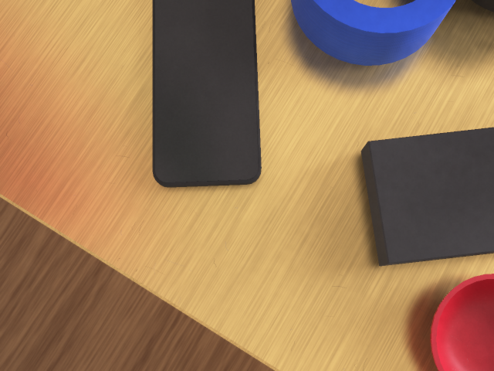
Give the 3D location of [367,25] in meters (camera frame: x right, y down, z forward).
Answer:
(0.074, -0.098, 0.336)

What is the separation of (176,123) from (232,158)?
0.04 metres

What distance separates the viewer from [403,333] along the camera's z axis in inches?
13.60

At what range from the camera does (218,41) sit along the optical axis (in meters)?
0.38

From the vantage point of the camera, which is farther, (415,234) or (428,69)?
(428,69)

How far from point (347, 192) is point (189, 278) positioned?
0.12 m

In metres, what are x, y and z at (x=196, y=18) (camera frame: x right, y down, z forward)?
(-0.035, -0.116, 0.382)

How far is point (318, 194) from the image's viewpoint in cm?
36.4

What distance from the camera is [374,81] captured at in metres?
0.38

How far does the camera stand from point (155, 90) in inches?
14.62

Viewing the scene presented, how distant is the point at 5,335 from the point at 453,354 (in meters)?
0.86

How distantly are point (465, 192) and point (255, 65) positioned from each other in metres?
0.16

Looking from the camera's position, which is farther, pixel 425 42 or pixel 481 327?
pixel 425 42

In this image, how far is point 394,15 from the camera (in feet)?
1.10

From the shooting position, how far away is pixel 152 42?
15.25 inches

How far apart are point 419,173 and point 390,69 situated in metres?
0.08

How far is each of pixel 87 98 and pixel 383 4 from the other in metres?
0.22

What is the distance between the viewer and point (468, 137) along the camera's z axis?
0.34 metres

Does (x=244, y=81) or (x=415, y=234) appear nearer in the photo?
(x=415, y=234)

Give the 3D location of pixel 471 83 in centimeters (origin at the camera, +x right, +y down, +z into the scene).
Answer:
(15.5, -7.0, 37.8)

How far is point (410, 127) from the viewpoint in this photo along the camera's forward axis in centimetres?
37.2
